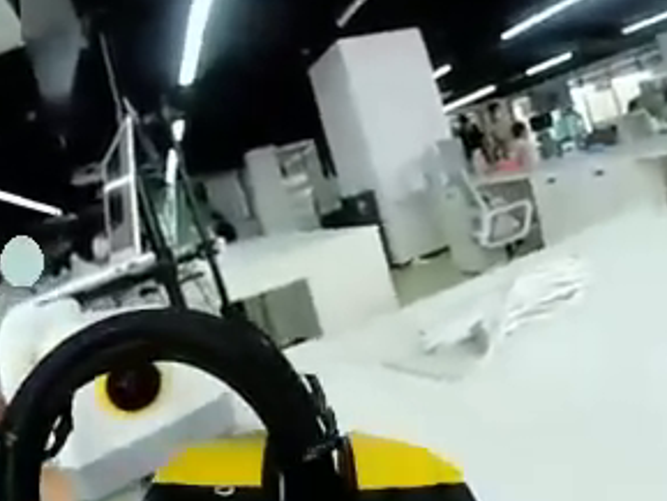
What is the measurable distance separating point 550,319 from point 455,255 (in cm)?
348.3

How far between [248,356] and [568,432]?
0.28m

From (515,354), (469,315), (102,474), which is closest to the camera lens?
(102,474)

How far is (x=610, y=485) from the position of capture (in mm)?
221

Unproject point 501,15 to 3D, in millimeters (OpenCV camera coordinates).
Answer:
(1854, -2515, 4634)

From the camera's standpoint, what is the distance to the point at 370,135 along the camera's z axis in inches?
178.44

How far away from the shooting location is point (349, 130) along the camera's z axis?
474.8 centimetres

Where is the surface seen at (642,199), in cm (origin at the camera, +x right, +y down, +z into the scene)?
(169.6, -25.4, 228.4)

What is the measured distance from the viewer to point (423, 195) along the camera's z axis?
457.8cm

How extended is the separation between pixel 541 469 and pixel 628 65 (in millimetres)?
5452

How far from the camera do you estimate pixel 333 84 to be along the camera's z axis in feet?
15.86

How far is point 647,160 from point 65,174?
206.13 inches

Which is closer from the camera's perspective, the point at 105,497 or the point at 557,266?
the point at 105,497

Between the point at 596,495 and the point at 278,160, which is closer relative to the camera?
the point at 596,495

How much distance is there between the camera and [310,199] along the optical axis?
5448 millimetres

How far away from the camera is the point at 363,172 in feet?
15.41

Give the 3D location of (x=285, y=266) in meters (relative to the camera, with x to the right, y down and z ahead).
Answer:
(-0.216, 0.073, 2.180)

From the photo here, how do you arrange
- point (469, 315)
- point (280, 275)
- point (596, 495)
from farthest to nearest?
point (280, 275) → point (469, 315) → point (596, 495)

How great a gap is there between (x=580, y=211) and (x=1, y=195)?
17.431 ft

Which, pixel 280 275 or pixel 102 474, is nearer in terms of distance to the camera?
pixel 102 474

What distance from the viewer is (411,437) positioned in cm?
35.7

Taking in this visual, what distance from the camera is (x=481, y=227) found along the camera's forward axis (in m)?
3.28

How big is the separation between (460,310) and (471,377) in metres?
0.22
